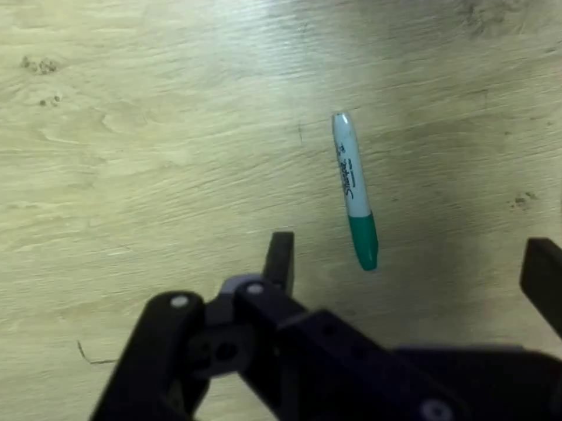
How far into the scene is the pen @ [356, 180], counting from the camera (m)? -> 0.348 m
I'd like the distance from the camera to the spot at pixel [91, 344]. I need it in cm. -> 42.3 cm
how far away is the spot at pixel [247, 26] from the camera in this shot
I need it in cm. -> 33.0 cm
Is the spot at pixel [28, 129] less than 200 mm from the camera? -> no
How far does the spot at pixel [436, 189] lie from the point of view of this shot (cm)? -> 36.2 cm
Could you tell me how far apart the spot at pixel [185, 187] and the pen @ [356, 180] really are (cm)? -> 14.4 cm
